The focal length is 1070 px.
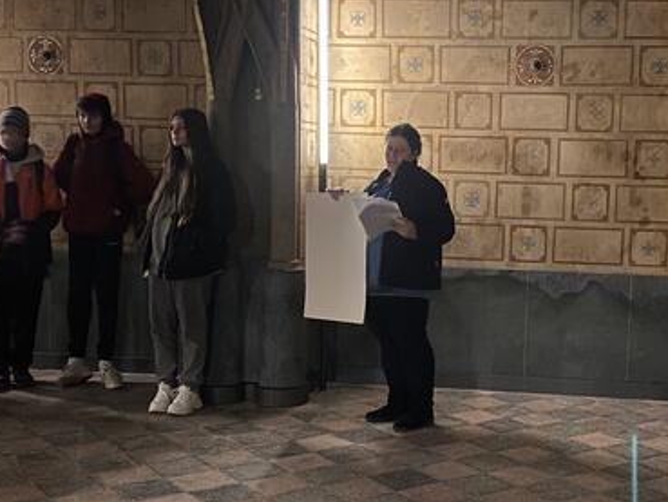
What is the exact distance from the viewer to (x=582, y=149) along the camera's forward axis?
282 inches

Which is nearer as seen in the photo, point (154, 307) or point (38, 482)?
point (38, 482)

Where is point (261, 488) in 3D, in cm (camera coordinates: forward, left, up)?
(522, 35, -115)

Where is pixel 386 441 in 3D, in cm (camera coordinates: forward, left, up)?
(604, -30, -108)

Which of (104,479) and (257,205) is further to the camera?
(257,205)

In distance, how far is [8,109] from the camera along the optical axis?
754 centimetres

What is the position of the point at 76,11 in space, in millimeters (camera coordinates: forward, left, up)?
(7884, 1782, 1673)

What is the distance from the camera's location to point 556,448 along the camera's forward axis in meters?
5.88

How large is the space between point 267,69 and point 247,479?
107 inches

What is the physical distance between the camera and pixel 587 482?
524 cm

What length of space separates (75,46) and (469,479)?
14.5 ft

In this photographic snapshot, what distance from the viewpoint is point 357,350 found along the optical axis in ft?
24.8

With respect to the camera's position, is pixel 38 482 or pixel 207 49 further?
pixel 207 49

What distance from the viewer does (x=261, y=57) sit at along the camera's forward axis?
686 centimetres

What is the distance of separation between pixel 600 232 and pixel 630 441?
5.61ft

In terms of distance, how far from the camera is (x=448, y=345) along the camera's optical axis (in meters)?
7.48

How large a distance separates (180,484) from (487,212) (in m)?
3.10

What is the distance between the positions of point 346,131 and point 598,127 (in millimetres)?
1752

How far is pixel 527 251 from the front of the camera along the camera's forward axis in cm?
732

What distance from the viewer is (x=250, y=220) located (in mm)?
7038

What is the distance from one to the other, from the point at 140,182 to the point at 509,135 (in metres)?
2.54
